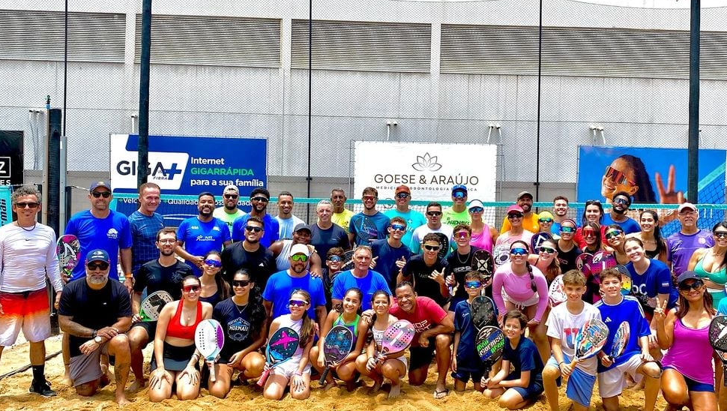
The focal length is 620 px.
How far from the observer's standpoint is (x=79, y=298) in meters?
5.46

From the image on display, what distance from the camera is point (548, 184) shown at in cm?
1621

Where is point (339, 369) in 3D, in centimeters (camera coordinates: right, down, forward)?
(-22, 147, 555)

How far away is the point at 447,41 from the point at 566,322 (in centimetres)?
1304

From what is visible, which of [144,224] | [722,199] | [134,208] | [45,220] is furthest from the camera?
[722,199]

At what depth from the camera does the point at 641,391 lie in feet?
18.3

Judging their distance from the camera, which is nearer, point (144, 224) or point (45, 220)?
point (144, 224)

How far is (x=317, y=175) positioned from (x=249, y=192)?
1988mm

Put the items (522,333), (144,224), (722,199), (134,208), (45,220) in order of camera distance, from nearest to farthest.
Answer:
(522,333) → (144,224) → (45,220) → (134,208) → (722,199)

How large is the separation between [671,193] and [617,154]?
5.45ft

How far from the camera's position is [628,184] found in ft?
51.2

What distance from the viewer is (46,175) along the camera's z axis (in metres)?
8.17

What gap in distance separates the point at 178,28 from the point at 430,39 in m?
6.80

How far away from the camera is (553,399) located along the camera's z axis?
185 inches

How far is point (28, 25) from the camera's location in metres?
16.7

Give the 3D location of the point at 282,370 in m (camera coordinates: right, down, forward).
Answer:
(-0.72, 1.47, 5.54)

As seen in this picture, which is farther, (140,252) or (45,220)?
(45,220)

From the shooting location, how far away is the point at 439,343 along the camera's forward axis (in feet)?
18.2

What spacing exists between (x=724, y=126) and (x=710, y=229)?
25.0 ft

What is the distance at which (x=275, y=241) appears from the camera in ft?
22.1

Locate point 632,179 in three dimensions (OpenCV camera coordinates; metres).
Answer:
(6.92, -0.66, 15.67)

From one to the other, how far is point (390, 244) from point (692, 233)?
2959 mm

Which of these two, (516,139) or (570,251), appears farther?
(516,139)
